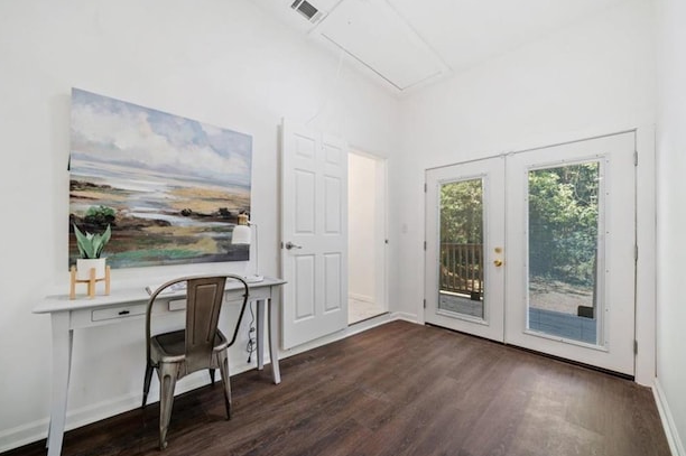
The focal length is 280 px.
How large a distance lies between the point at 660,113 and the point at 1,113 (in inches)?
164

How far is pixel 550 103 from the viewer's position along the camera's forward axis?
2.74 m

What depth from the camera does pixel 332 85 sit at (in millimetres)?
3180

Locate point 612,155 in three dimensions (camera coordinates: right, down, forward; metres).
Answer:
(2.32, -0.62, 2.40)

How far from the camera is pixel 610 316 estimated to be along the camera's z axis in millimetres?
2396

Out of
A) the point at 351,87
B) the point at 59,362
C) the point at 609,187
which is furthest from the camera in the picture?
the point at 351,87

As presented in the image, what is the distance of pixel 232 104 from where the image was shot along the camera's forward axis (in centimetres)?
240

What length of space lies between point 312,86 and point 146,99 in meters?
1.57

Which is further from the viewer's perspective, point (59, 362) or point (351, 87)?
point (351, 87)

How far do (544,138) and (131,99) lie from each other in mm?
3515

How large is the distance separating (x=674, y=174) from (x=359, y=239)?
3661mm

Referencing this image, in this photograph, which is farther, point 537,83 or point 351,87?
point 351,87

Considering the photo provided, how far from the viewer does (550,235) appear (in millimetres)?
2706

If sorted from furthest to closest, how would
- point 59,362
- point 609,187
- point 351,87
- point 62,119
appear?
point 351,87, point 609,187, point 62,119, point 59,362

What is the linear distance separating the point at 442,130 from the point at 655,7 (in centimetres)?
188

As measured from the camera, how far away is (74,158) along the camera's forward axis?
171cm

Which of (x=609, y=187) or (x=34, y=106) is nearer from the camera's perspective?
(x=34, y=106)

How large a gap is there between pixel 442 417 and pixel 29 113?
3.06 meters

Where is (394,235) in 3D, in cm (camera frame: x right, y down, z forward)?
(71, 11, 389)

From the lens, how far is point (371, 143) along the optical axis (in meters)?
3.61

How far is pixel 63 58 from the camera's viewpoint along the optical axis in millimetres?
1707

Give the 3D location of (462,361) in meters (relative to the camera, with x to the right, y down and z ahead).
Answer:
(1.11, 1.24, 2.61)

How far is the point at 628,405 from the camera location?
6.36 ft
